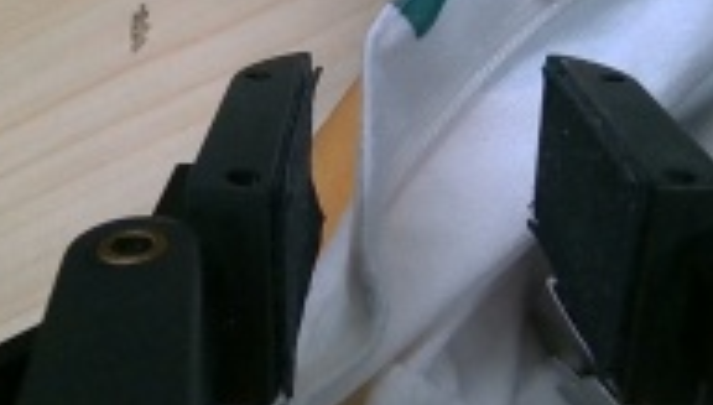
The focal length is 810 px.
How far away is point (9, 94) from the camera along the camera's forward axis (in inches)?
9.41

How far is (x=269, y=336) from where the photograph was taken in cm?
8.7

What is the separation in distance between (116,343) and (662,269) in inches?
2.05

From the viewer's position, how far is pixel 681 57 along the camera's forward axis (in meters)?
0.163

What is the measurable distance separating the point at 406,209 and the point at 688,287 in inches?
2.92

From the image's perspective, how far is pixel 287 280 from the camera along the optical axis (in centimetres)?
8.7

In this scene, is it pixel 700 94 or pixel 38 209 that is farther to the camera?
pixel 38 209

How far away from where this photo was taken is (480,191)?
6.00 inches

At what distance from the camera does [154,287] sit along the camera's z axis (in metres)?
0.070

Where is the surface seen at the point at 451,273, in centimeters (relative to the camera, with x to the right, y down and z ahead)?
(1.8, 1.3, 15.1)

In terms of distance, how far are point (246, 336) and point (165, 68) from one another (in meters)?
0.162

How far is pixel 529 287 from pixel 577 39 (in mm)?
61

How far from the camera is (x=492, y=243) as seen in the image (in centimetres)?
15.2

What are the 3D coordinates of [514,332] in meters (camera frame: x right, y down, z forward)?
(0.036, 0.030, 0.189)

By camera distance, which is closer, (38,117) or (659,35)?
(659,35)

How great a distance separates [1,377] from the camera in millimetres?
75
